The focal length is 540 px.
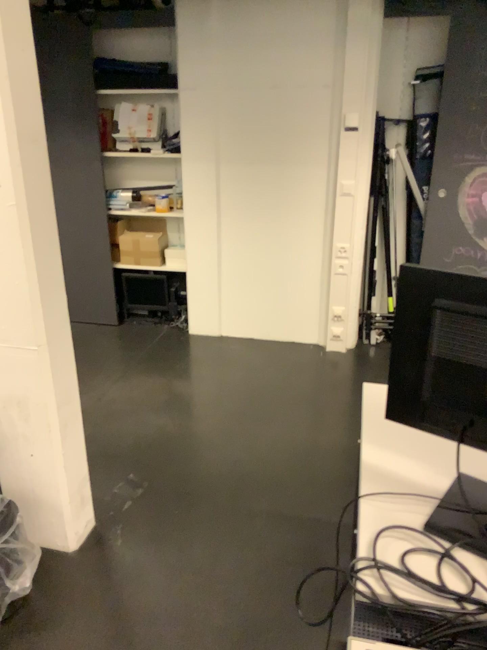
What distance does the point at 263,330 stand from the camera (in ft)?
12.6

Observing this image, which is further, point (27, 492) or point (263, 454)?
point (263, 454)

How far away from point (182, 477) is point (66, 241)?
7.36ft

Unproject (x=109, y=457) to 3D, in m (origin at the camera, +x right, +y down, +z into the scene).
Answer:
(-0.63, 0.66, 2.53)

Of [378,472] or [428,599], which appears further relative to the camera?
[378,472]

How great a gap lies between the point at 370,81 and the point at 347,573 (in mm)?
2689

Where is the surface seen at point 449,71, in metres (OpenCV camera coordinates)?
(1.19, -1.42, 3.08)

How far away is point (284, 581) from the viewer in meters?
1.84

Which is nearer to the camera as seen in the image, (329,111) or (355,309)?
(329,111)

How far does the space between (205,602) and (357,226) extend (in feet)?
8.10

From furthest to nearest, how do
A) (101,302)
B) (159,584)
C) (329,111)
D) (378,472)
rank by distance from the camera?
(101,302), (329,111), (159,584), (378,472)

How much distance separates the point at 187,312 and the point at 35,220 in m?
2.36

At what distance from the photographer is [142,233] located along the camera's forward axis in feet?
13.1

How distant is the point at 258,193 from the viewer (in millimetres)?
3512

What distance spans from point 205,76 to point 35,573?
9.35 ft

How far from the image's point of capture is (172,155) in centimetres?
381

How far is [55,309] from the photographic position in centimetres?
173

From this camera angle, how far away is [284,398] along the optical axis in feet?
10.0

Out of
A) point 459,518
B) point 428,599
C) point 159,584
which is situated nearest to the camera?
point 428,599

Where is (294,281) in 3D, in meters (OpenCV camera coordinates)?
(0.36, -0.25, 3.68)

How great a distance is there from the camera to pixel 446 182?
3242 millimetres

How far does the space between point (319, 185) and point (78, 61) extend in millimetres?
1787

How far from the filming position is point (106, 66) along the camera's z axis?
353cm
